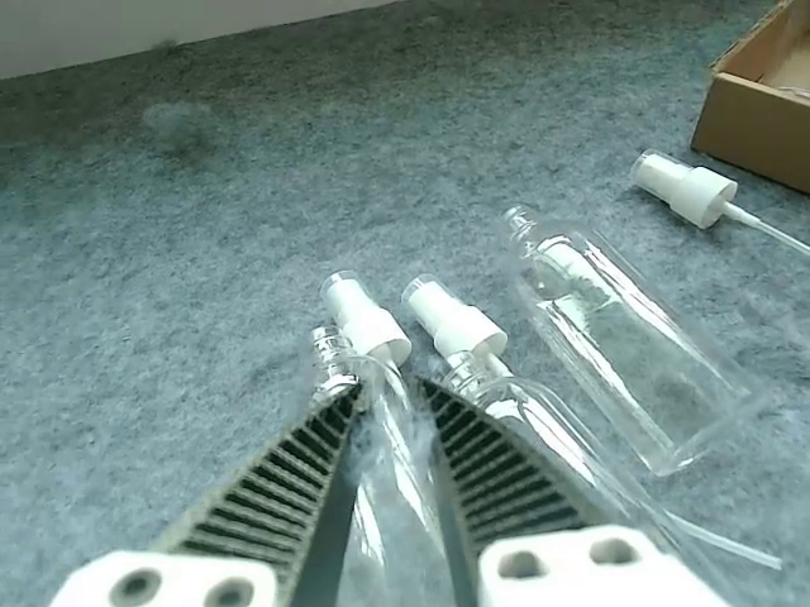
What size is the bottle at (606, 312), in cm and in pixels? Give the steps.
Real span ≈ 13.1 cm
Edge pixels: (517, 206), (714, 441)
Span in the image = √((714 − 517)² + (441 − 206)²) = 307 px
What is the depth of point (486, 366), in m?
0.21
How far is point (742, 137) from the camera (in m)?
0.27
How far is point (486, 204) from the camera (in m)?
0.28
